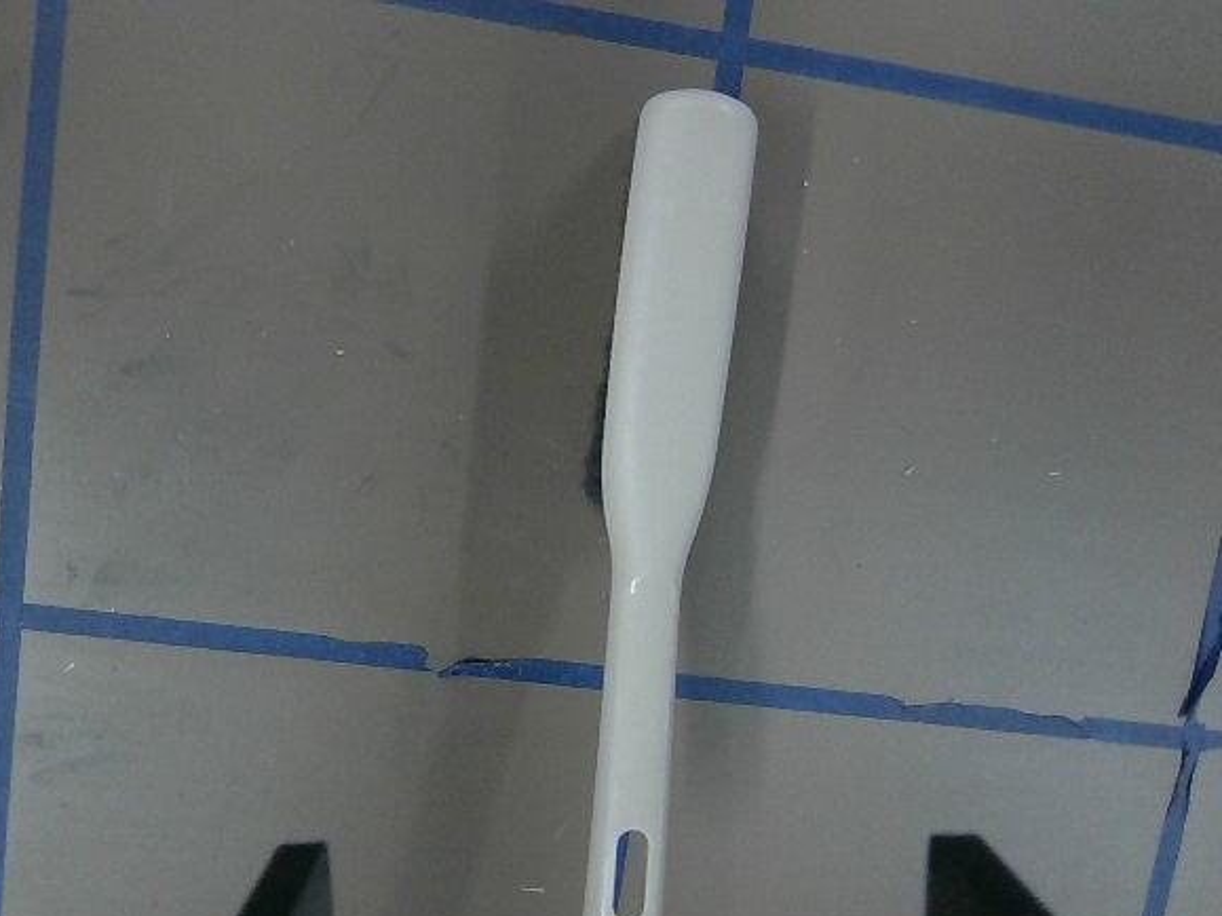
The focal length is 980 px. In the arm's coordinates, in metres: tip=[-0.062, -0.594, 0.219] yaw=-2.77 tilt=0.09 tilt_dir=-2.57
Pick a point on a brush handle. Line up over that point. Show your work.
Brush handle: pixel (699, 136)
Going straight down, the gripper lands at: (536, 617)
Gap right in the picture ≈ 0.051 m
Gap up in the picture ≈ 0.163 m
Picture right, in the arm's axes = (cos(yaw), sin(yaw)) = (cos(-2.77), sin(-2.77)) = (-0.932, -0.363)
Picture up, in the arm's axes = (-sin(yaw), cos(yaw)) = (0.363, -0.932)
Move = gap right · picture right + gap up · picture up = 0.051 · (-0.932, -0.363) + 0.163 · (0.363, -0.932) = (0.012, -0.170) m
Target = tip + move = (-0.062, -0.594) + (0.012, -0.170) = (-0.050, -0.764) m
Length of the move = √(0.012² + (-0.170)²) = 0.170 m
Lined up before moving (within 0.02 m)? 0.170 ≥ 0.02, so no
